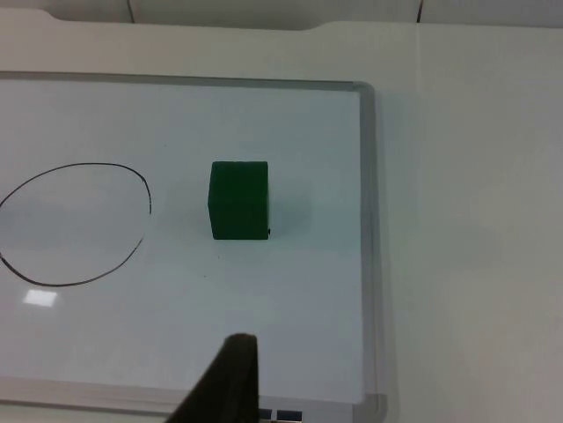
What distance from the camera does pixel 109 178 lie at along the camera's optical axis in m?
0.524

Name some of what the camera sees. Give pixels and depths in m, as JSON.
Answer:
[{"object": "green cube", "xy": [238, 199], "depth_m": 0.432}, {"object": "circle", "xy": [71, 225], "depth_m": 0.487}]

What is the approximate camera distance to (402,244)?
0.467 meters

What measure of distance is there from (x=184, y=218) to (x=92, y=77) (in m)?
0.254

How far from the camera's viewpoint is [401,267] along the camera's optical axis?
17.80 inches

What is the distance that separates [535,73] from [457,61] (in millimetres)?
86

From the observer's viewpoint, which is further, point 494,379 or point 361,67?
point 361,67

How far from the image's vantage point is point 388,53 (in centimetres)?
64.9

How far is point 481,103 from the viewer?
58.3 cm

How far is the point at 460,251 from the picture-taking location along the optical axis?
0.460 m

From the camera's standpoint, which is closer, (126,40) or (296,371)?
(296,371)

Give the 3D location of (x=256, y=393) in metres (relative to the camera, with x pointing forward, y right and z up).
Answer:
(0.109, -0.005, -0.034)

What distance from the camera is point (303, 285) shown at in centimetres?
43.8

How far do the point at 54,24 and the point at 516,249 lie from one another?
2.083 ft

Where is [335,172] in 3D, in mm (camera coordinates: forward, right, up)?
(520, 53, 53)

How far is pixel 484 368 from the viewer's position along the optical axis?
393 mm

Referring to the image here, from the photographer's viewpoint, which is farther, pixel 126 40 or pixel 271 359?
pixel 126 40

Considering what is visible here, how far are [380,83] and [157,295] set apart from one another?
1.159 feet
